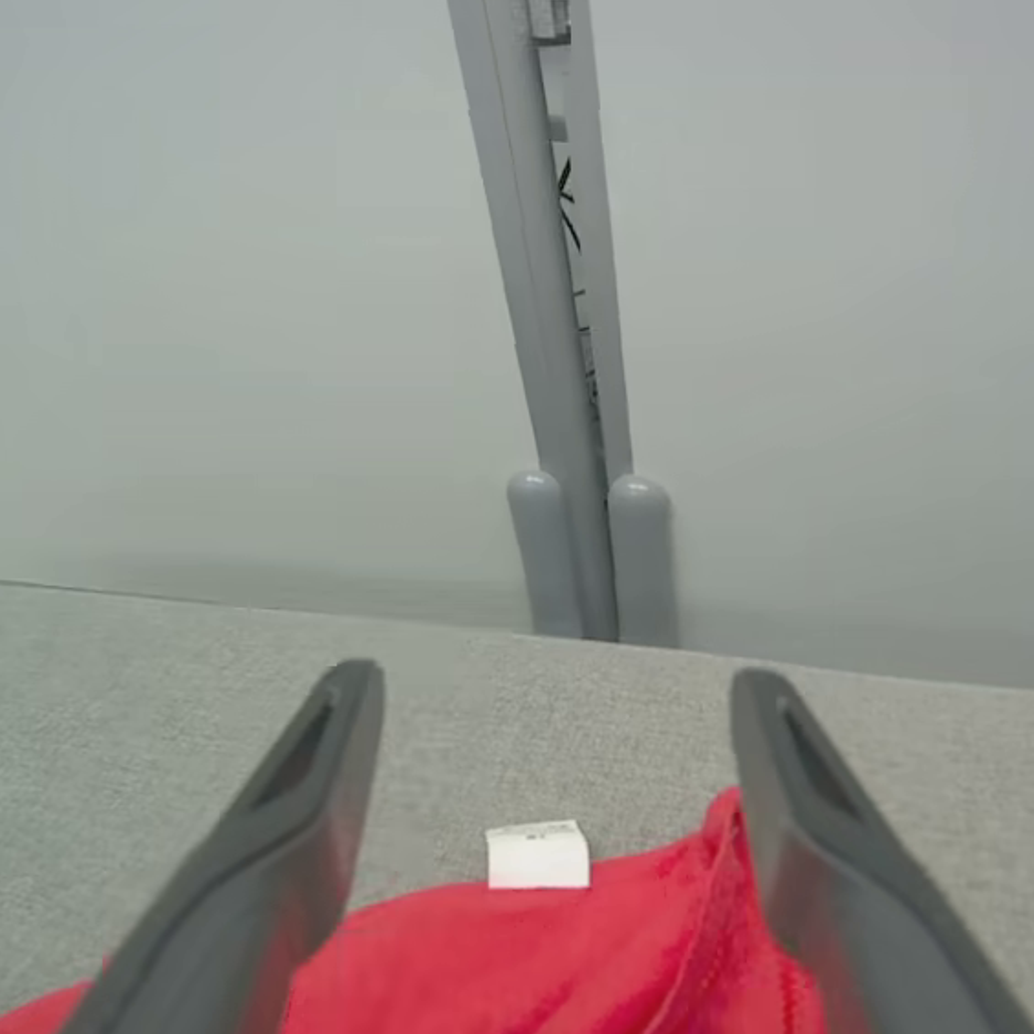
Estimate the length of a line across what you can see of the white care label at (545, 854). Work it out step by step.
Actual span ≈ 2.7 cm
Edges: (489, 856), (588, 853)
Span in pixels = √((588 - 489)² + (856 - 853)²) = 99 px
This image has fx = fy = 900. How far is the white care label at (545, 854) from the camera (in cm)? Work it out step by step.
Distance = focal length × actual span / span in pixels = 900 × 2.7 / 99 = 24.5 cm
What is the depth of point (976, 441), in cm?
48.8
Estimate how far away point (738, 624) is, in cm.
64.6
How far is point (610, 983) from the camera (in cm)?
19.6
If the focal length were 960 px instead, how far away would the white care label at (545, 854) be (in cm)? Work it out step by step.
Distance = focal length × actual span / span in pixels = 960 × 2.7 / 99 = 26.2 cm
